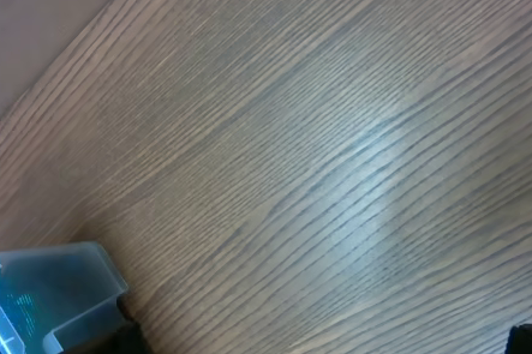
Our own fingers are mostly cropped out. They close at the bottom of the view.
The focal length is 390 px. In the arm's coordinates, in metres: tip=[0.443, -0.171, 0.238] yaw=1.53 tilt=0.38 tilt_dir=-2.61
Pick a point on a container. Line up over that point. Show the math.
Container: pixel (43, 292)
Where the gripper would land: (387, 211)
Error right in the picture ≈ -0.284 m
Error up in the picture ≈ -0.069 m
Picture right, in the arm's axes = (cos(yaw), sin(yaw)) = (cos(1.53), sin(1.53)) = (0.041, 0.999)
Picture up, in the arm's axes = (-sin(yaw), cos(yaw)) = (-0.999, 0.041)
Move = error right × picture right + error up × picture up = -0.284 × (0.041, 0.999) + (-0.069) × (-0.999, 0.041) = (0.057, -0.287) m
Goal = tip + move = (0.443, -0.171) + (0.057, -0.287) = (0.500, -0.458) m
Length of the move = √(0.057² + (-0.287)²) = 0.293 m
Lined up before the move (within 0.02 m)? 0.293 ≥ 0.02, so no
